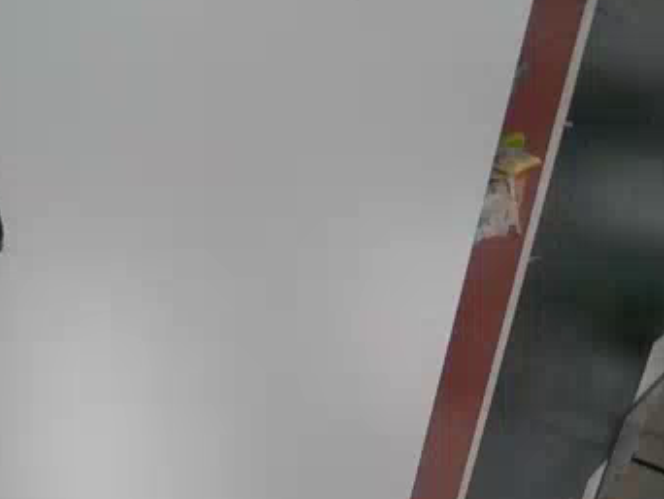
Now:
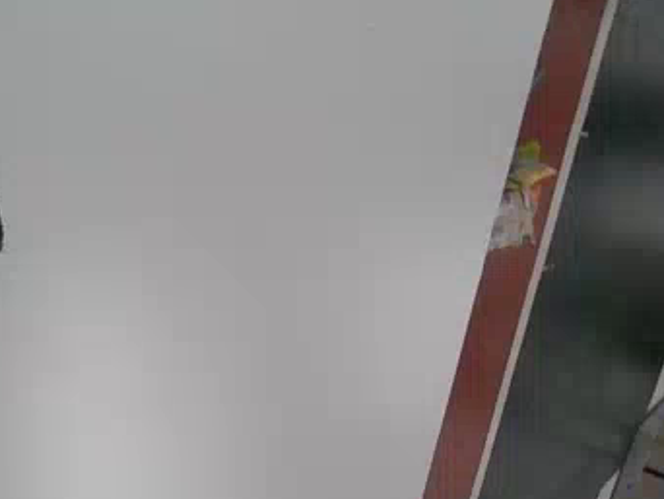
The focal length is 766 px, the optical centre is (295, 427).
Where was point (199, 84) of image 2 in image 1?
[185, 55]
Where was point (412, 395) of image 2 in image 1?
[403, 377]
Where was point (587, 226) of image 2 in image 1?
[572, 217]
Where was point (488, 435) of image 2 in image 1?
[476, 427]
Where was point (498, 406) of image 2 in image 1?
[486, 398]
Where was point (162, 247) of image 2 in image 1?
[150, 222]
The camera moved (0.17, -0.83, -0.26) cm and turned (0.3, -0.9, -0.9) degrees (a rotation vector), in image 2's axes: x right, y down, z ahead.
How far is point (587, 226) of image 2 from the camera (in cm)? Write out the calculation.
Same point in image 1: (572, 217)
Lens distortion: small
Corrected for the turn = (572, 217) rotated by (-0.3, 0.9, 0.9) degrees = (589, 225)
Parallax in x = 589 − 587 = 2 px, too small to triangulate
Depth ≈ 334.6 cm
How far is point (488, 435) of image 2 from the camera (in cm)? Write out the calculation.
Same point in image 1: (476, 427)
Lens distortion: small
Corrected for the turn = (476, 427) rotated by (-0.3, 0.9, 0.9) degrees = (489, 434)
Parallax in x = 489 − 488 = 1 px, too small to triangulate
Depth ≈ 335.2 cm
